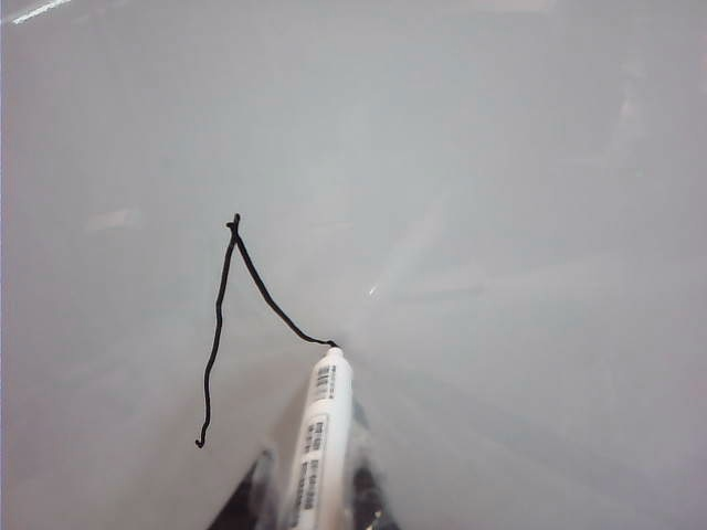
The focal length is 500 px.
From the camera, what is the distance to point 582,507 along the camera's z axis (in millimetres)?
194

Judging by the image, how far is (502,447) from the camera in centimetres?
19.5

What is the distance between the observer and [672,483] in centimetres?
18.3

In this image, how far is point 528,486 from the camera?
0.195 metres

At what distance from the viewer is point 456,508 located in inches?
8.01

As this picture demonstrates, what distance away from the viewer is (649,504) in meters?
0.188

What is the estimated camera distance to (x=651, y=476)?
0.606 feet
